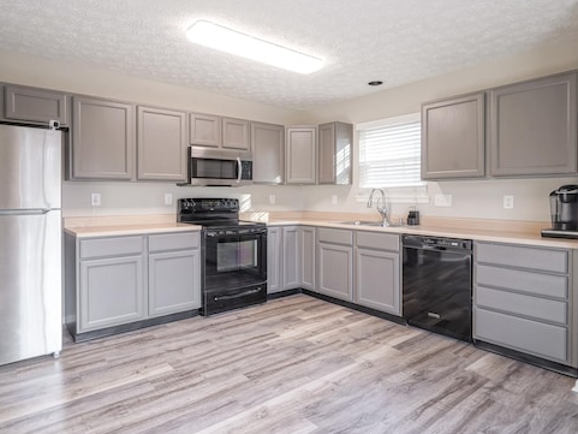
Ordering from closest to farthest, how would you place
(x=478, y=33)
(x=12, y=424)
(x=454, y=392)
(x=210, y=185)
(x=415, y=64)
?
(x=12, y=424) < (x=454, y=392) < (x=478, y=33) < (x=415, y=64) < (x=210, y=185)

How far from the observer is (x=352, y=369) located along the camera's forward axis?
2708 millimetres

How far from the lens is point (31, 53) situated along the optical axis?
10.8 ft

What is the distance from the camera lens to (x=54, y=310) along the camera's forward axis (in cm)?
284

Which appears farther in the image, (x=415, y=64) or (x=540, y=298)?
(x=415, y=64)

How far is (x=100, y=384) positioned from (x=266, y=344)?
4.10ft

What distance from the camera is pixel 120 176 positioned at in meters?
3.58

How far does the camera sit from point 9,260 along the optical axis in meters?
2.64

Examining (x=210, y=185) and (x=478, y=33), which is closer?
(x=478, y=33)

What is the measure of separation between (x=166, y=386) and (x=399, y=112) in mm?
3572

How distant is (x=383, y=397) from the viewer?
2.35 metres

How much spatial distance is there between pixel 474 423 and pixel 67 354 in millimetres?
2875

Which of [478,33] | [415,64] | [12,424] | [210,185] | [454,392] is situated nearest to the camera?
[12,424]

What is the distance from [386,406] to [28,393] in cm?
220

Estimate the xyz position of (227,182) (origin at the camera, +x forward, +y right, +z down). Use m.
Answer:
(4.26, -0.69, -0.40)

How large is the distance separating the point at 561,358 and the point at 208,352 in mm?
2528

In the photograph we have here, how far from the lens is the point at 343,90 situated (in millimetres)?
4441

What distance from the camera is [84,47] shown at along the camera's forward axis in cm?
314

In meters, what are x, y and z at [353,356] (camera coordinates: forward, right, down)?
(2.93, 0.50, 1.07)

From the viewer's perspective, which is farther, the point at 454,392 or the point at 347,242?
the point at 347,242

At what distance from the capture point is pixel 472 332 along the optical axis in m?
3.12

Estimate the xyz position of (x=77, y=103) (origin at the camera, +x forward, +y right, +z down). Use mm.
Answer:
(3297, -1863, -997)

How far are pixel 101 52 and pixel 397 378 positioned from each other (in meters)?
3.52
